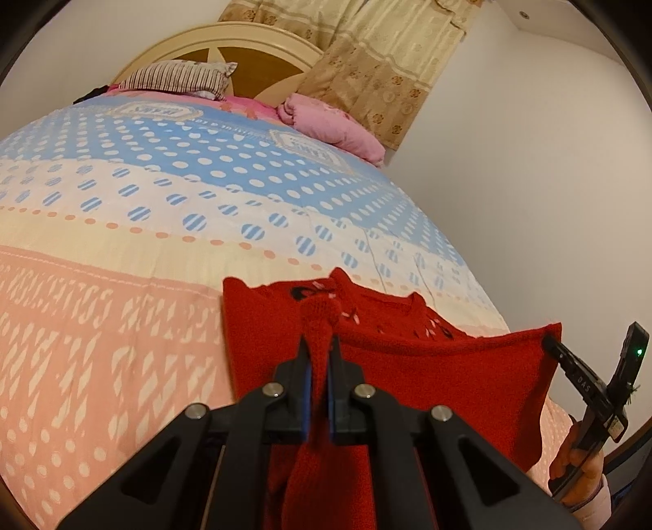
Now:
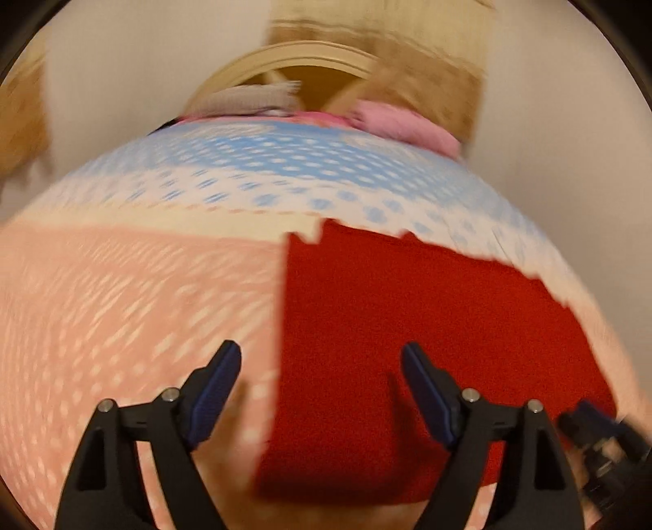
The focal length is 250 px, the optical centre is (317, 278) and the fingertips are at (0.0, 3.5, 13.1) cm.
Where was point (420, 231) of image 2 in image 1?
[349, 265]
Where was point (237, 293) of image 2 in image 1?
[180, 356]
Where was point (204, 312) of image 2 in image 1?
[152, 384]
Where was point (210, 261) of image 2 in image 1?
[144, 312]
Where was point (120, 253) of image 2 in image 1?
[39, 292]
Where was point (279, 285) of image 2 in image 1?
[219, 345]
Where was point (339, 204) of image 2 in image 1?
[270, 231]
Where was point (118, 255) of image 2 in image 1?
[37, 295]
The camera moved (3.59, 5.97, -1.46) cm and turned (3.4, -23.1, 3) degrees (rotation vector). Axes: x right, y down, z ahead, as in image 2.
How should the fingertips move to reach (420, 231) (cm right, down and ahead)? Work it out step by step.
Same point in image 1: (349, 265)
Lens distortion: too large to triangulate
Depth by eye ≈ 32.7 cm
Right of the camera ≈ 14.5 cm
Down from the camera ≈ -6.7 cm
From the fingertips = (right, down, depth) − fingertips = (14.5, -6.7, 32.7) − (0.0, 3.5, 13.1) = (14.5, -10.2, 19.6) cm
Between the fingers? no
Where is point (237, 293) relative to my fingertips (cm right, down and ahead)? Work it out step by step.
Same point in image 1: (180, 356)
Lens distortion: too large to triangulate
Depth by eye ≈ 19.6 cm
Right of the camera ≈ -6.5 cm
Down from the camera ≈ 1.2 cm
From the fingertips = (right, down, depth) − fingertips = (-6.5, 1.2, 19.6) − (0.0, 3.5, 13.1) = (-6.5, -2.3, 6.5) cm
Between the fingers? no
